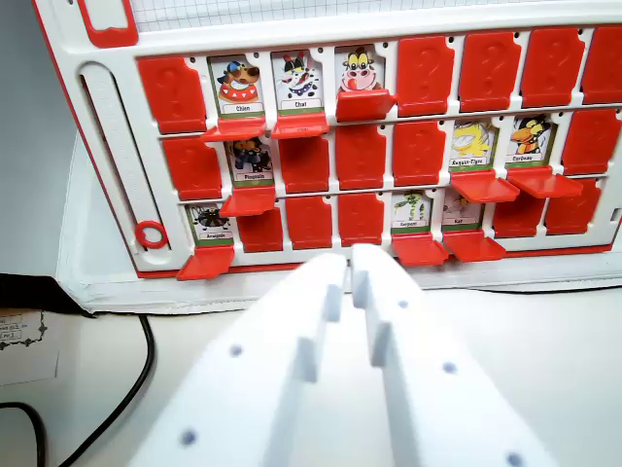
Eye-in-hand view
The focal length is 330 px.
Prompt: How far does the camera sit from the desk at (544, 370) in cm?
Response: ~21.6 centimeters

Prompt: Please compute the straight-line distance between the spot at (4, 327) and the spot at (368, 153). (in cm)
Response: ~28.6 centimeters

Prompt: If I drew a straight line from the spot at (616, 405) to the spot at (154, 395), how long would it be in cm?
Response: ~29.7 centimeters

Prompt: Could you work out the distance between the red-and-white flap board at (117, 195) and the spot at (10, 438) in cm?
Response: ~18.3 centimeters

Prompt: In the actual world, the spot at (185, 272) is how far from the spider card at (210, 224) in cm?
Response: ~3.7 centimeters

